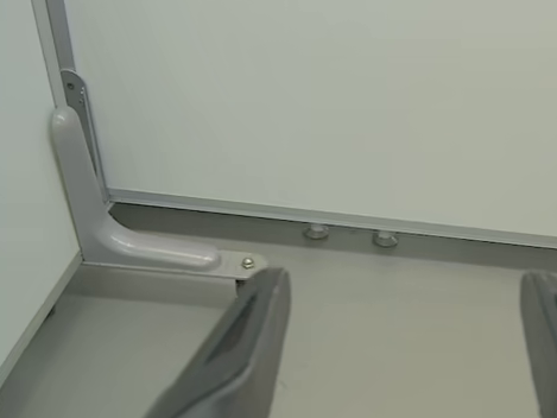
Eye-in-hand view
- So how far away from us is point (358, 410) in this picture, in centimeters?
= 62.2
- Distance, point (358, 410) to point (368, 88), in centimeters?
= 37.1
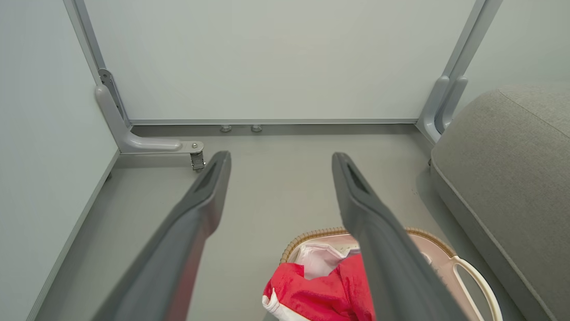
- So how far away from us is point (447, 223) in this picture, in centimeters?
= 64.8
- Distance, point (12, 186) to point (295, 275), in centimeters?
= 41.3
